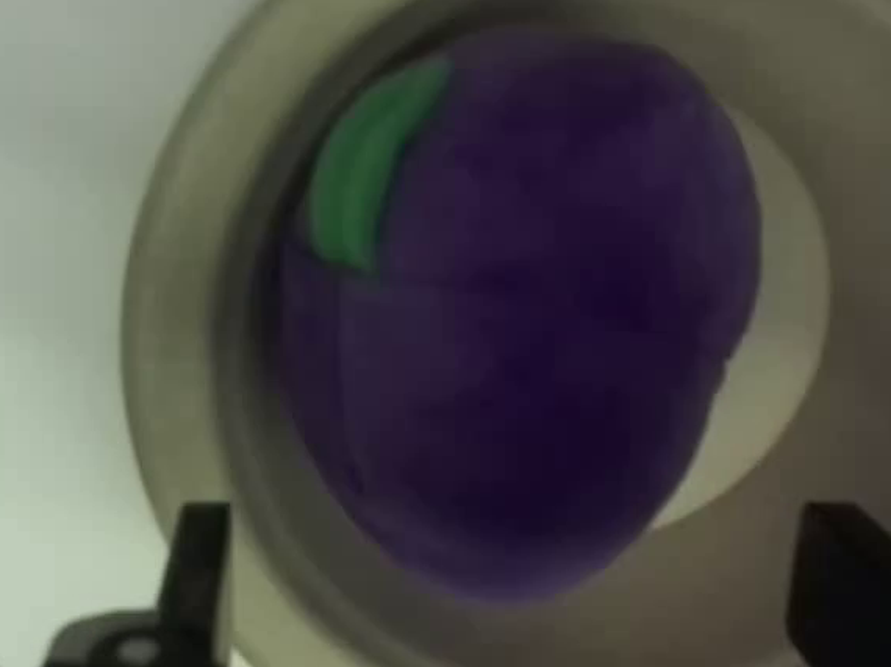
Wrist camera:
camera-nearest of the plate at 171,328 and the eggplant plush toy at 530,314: eggplant plush toy
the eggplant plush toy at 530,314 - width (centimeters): 7
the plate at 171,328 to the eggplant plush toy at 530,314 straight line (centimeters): 6
